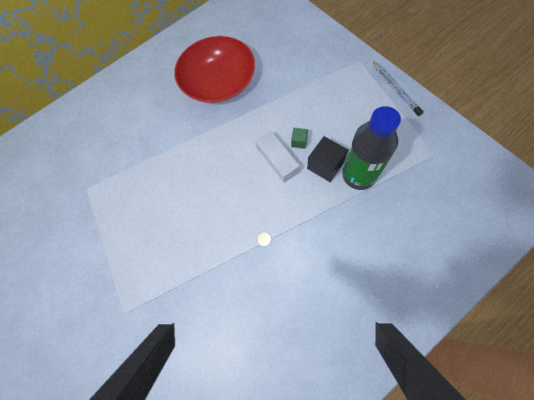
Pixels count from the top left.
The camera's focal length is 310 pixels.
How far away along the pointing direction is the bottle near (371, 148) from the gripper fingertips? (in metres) Estimated 0.219 m.
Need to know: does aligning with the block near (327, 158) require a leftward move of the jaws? no
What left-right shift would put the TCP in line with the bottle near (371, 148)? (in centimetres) 11.1 cm right to line up with the bottle near (371, 148).
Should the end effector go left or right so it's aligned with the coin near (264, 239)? Easy: left.
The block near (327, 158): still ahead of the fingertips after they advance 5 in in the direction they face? yes
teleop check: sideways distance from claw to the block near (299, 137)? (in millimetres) Just about 38 mm right.
